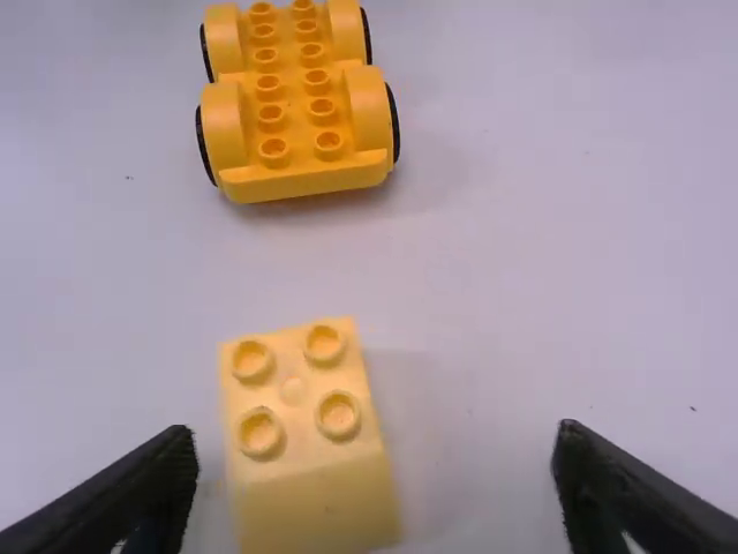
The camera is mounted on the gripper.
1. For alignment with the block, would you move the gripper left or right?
Left.
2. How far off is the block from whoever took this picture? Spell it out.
Nine centimetres.
